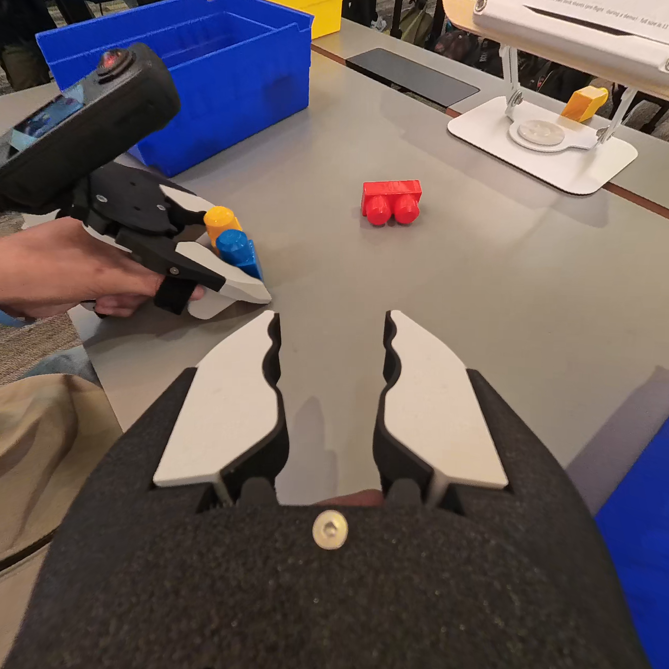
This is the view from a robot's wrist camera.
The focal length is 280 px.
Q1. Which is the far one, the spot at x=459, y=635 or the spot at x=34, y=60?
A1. the spot at x=34, y=60

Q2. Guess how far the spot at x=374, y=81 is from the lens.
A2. about 51.4 cm

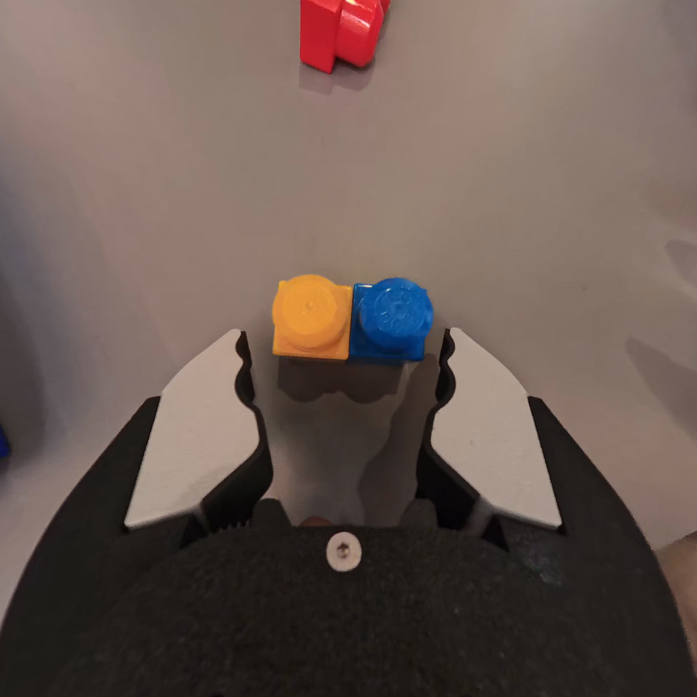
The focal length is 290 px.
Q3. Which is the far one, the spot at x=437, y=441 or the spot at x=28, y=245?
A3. the spot at x=28, y=245

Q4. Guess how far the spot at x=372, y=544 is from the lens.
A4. about 5.0 cm

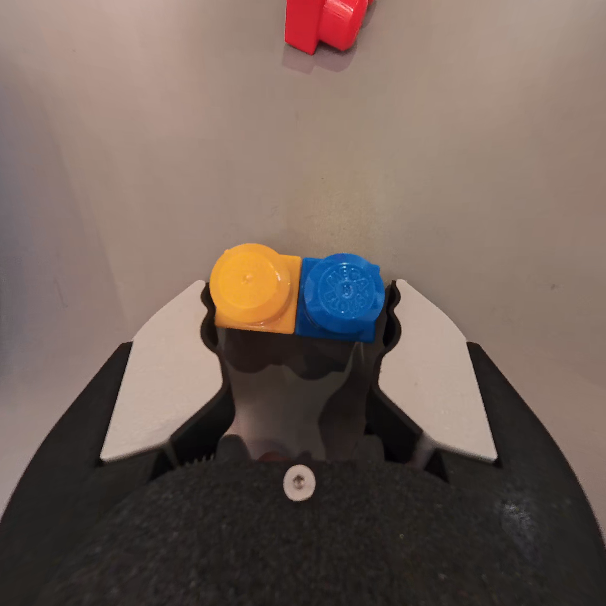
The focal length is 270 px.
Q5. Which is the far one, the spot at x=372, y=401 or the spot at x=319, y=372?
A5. the spot at x=319, y=372

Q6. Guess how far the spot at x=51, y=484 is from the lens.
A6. about 5.3 cm

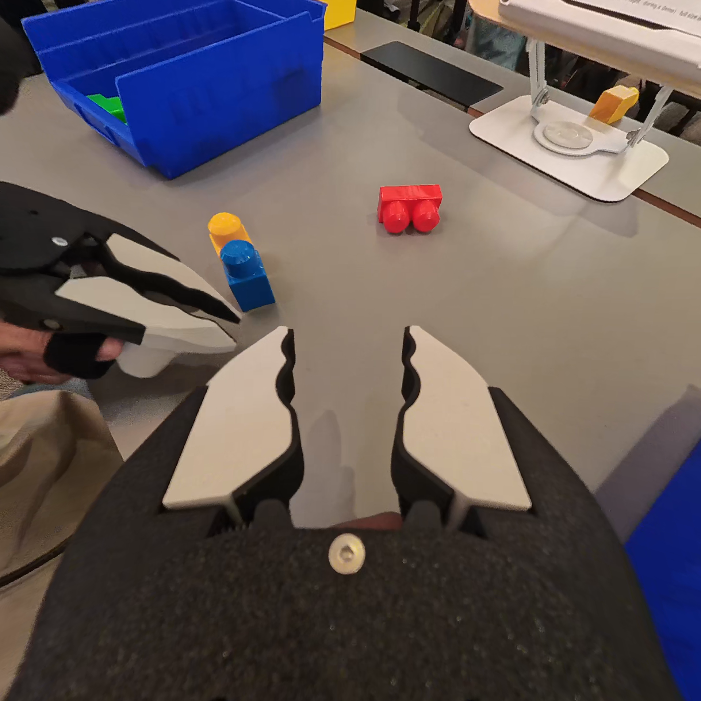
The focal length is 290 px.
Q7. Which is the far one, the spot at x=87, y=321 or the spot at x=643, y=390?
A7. the spot at x=643, y=390

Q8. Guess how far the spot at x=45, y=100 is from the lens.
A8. about 45.2 cm

